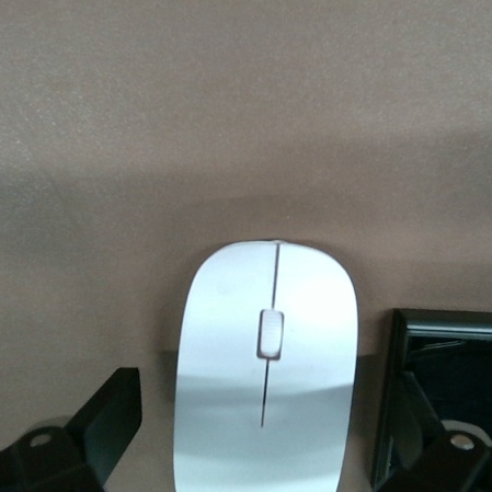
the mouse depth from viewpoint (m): 0.131
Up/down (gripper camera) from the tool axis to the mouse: up
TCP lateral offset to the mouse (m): 0.003 right
